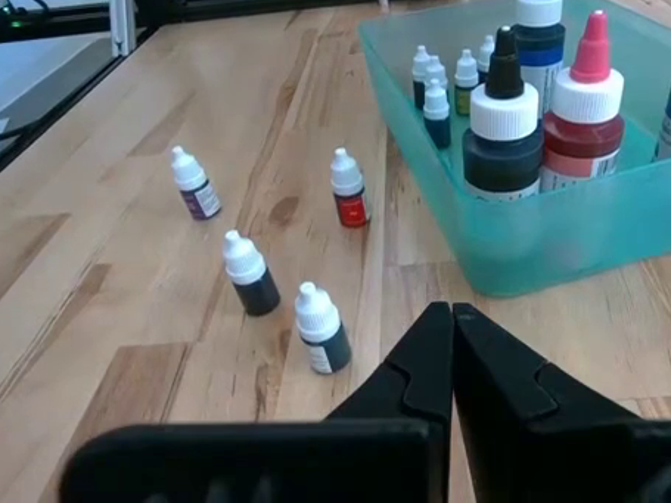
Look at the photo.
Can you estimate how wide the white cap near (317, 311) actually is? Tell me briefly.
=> Best guess: 1.8 cm.
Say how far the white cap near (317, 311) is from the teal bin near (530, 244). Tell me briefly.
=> Roughly 9.4 cm in a straight line.
